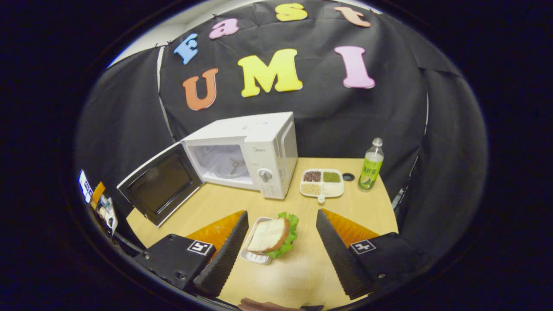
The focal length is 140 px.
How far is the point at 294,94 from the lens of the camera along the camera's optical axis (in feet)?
2.14

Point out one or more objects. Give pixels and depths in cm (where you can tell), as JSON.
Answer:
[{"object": "microwave", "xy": [255, 151], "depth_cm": 36.4}, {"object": "open door", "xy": [160, 183]}, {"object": "small white dish", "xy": [259, 257], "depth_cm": 24.6}, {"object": "small dark cap", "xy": [348, 176], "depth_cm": 51.3}, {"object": "green bottle", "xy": [371, 166], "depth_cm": 36.4}]

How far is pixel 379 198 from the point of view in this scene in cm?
36.9

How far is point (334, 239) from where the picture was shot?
0.08 metres

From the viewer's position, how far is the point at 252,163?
0.39m

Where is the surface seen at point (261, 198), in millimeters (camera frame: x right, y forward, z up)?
(-60, 473, -159)

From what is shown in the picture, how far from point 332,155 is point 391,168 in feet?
1.38

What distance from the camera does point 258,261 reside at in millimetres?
236

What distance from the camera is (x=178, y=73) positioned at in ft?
1.90

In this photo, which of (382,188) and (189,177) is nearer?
(382,188)

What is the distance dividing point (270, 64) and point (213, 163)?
26.58 inches

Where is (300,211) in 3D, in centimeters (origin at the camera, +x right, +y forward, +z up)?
(6.8, 39.2, -18.4)

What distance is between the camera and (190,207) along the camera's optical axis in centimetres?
44.2

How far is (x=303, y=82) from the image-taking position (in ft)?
1.98

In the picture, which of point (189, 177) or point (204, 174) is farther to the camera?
point (204, 174)

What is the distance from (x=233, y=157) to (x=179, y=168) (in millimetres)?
306

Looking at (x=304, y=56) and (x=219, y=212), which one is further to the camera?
(x=304, y=56)

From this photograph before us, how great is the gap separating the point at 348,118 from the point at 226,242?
0.74 meters
